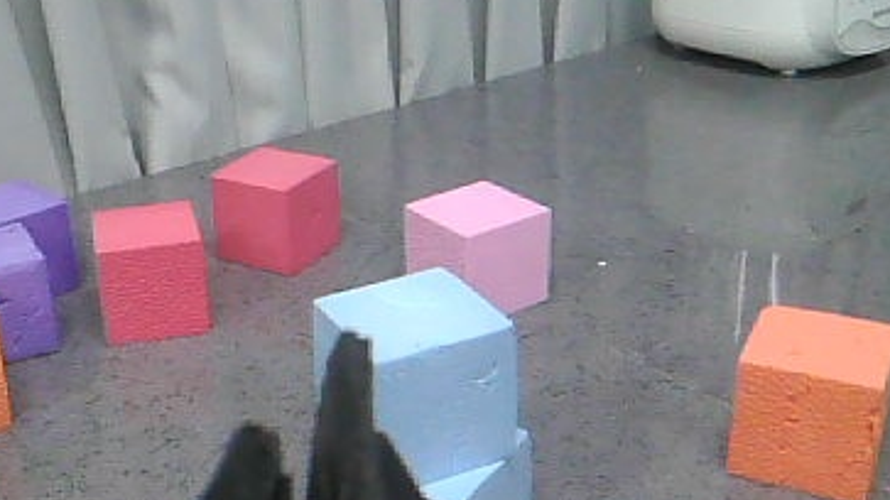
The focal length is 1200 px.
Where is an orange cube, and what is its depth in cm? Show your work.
Location: (815, 383)
Edges: (795, 486), (827, 312)
Size in the image = √((827 − 795)² + (486 − 312)²) = 177 px
Actual size ≈ 8.2 cm
Distance = focal length × actual size / size in the image = 1200 × 8.2 / 177 = 55.6 cm
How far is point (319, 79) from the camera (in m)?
1.022
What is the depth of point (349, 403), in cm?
11.8
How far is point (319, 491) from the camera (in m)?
0.117
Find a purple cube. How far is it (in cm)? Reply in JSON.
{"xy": [3, 261], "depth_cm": 66.9}
